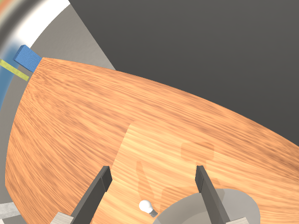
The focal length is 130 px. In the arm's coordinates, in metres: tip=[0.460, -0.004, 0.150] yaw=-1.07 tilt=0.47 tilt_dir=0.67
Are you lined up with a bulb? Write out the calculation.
Bulb: pixel (147, 207)
Where the gripper would land: (160, 165)
Error right in the picture ~ -0.018 m
Error up in the picture ~ -0.071 m
Picture right, in the arm's axes = (cos(yaw), sin(yaw)) = (cos(-1.07), sin(-1.07)) = (0.480, -0.877)
Picture up, in the arm's axes = (-sin(yaw), cos(yaw)) = (0.877, 0.480)
Move = error right * picture right + error up * picture up = -0.018 * (0.480, -0.877) + (-0.071) * (0.877, 0.480) = (-0.071, -0.018) m
New position = tip + move = (0.460, -0.004) + (-0.071, -0.018) = (0.389, -0.022) m
Length of the move = sqrt((-0.071)**2 + (-0.018)**2) = 0.073 m
Lined up (within 0.02 m)? 0.073 >= 0.02, so no
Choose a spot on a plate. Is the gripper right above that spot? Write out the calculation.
Plate: pixel (195, 220)
Where the gripper would land: (160, 165)
Error right in the picture ~ 0.062 m
Error up in the picture ~ -0.106 m
Picture right, in the arm's axes = (cos(yaw), sin(yaw)) = (cos(-1.07), sin(-1.07)) = (0.480, -0.877)
Picture up, in the arm's axes = (-sin(yaw), cos(yaw)) = (0.877, 0.480)
Move = error right * picture right + error up * picture up = 0.062 * (0.480, -0.877) + (-0.106) * (0.877, 0.480) = (-0.063, -0.105) m
New position = tip + move = (0.460, -0.004) + (-0.063, -0.105) = (0.397, -0.109) m
Length of the move = sqrt((-0.063)**2 + (-0.105)**2) = 0.122 m
Lined up (within 0.02 m)? 0.122 >= 0.02, so no
